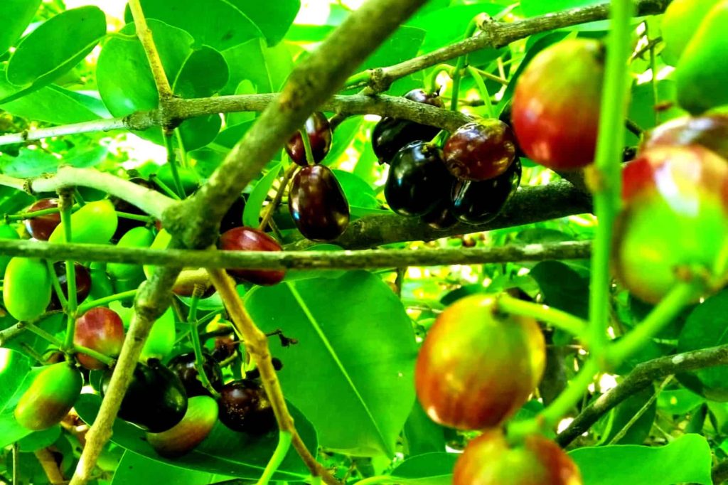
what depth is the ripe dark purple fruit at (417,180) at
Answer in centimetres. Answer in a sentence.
The camera sees the ripe dark purple fruit at (417,180) at a depth of 25.0 cm.
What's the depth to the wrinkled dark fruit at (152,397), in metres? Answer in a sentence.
The distance from the camera to the wrinkled dark fruit at (152,397) is 0.235 m.
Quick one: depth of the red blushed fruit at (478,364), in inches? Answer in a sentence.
The depth of the red blushed fruit at (478,364) is 6.3 in.
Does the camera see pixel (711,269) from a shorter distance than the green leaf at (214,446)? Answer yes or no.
yes
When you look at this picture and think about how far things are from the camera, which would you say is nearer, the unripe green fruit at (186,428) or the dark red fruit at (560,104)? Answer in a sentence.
Of the unripe green fruit at (186,428) and the dark red fruit at (560,104), the shallower in depth is the dark red fruit.
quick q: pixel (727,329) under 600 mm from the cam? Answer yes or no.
yes
